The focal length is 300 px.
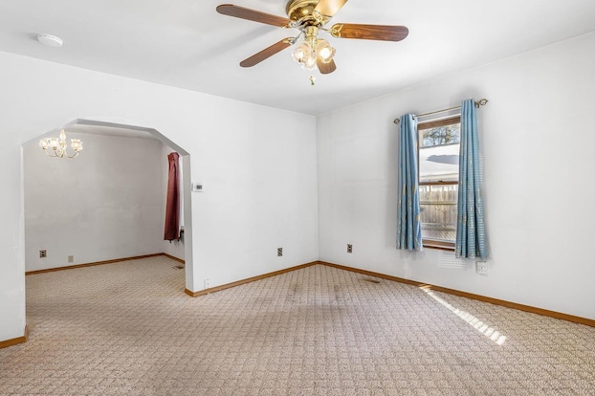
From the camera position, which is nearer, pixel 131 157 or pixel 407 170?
pixel 407 170

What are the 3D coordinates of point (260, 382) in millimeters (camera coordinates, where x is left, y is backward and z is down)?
(245, -1968, 1226)

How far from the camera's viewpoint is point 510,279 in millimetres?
3072

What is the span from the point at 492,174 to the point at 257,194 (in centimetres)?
292

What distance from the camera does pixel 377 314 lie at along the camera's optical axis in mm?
3011

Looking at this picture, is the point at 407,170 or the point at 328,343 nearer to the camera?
the point at 328,343

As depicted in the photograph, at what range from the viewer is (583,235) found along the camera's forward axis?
8.68 feet

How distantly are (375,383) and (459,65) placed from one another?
3.12 metres

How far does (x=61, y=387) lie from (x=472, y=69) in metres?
4.58

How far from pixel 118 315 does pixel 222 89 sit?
2.81m

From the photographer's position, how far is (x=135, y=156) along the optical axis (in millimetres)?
6157

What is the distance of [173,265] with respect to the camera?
17.8 ft

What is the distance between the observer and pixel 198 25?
2.26m

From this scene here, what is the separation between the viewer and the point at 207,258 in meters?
3.79

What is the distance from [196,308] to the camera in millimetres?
3274

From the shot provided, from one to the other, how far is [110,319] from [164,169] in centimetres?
395

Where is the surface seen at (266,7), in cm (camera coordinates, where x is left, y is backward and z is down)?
(22, -206, -132)

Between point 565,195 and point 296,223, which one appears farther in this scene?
point 296,223

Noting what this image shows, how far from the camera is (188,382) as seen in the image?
1.97m

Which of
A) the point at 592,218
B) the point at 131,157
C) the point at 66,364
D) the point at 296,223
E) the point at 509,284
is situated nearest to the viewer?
the point at 66,364

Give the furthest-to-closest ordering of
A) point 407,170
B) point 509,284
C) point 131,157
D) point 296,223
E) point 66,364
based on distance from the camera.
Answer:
point 131,157 > point 296,223 > point 407,170 > point 509,284 > point 66,364

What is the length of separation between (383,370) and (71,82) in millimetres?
3736

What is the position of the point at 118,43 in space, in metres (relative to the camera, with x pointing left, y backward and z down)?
(1.51, -2.49, -1.30)
